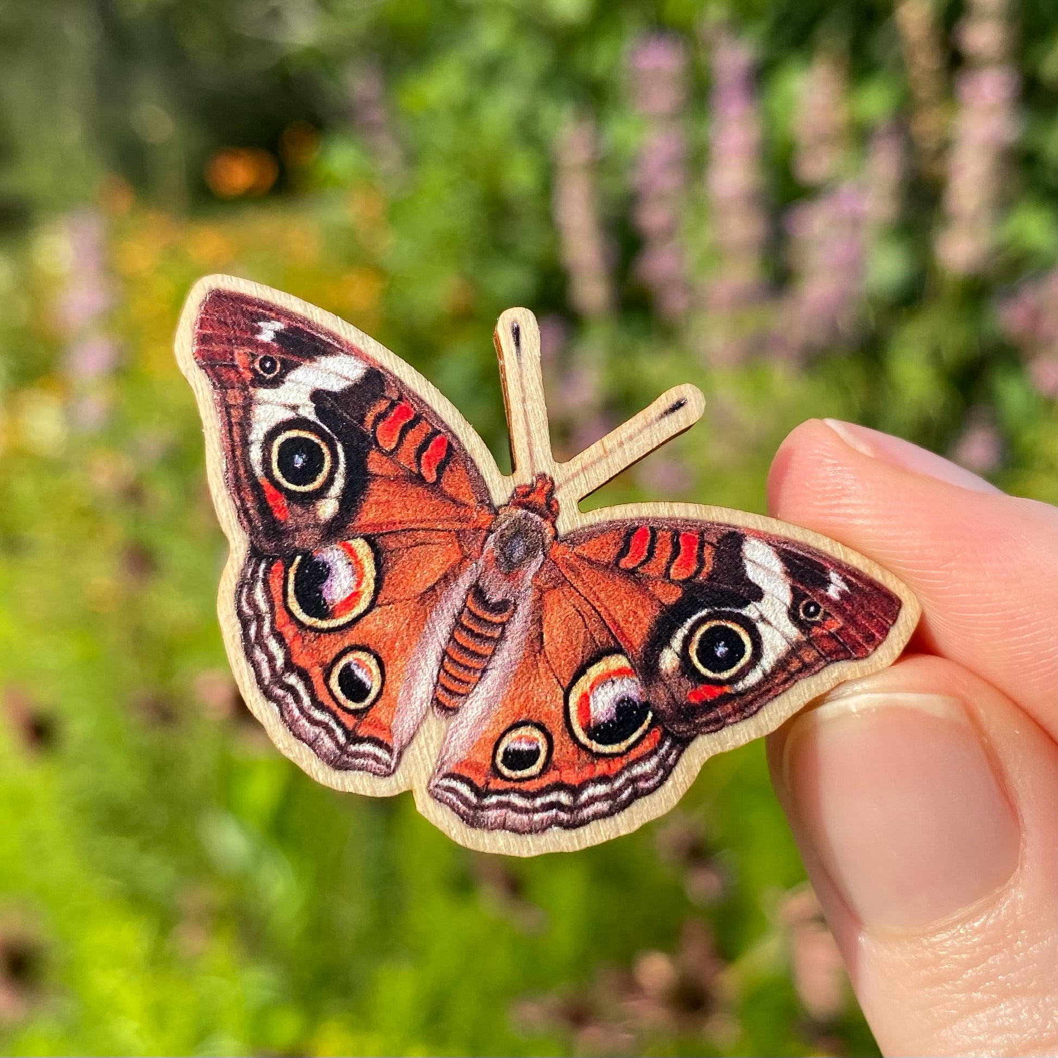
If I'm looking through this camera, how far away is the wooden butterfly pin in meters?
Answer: 0.069 meters.
